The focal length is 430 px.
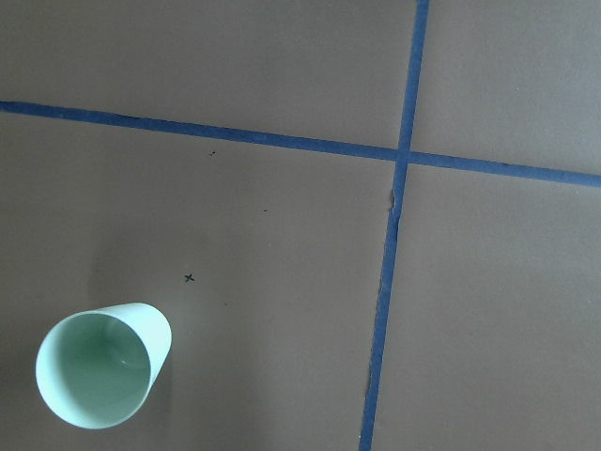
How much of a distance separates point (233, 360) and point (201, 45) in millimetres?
265

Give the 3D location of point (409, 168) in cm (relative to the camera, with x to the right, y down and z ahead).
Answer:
(9.1, -4.7, 36.7)

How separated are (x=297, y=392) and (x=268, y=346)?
4.6cm

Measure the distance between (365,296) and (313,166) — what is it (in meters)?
0.118

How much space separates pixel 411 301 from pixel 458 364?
68 millimetres

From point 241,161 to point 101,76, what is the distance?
135 millimetres

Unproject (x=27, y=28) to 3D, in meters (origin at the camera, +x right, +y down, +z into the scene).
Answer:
(-0.227, -0.162, 0.357)

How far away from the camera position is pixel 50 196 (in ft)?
1.182

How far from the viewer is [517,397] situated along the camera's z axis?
14.67 inches

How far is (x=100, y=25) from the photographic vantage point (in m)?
0.359

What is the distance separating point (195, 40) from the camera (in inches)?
14.20

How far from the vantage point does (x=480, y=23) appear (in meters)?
0.365

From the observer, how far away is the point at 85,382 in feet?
1.044

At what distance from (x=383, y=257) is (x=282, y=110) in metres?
0.151

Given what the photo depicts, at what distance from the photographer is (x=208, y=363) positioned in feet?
1.200

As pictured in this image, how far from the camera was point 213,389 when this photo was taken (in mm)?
366

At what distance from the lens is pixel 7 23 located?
35.7 centimetres

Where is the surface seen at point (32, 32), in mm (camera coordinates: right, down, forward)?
(-223, -159, 358)
